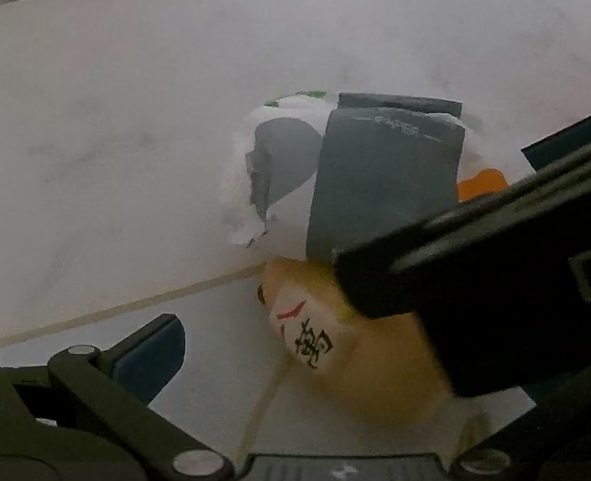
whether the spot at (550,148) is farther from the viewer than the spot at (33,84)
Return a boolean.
false
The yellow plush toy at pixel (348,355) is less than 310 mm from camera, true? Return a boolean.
true
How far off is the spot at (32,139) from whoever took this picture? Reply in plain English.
Estimated at 227 mm.
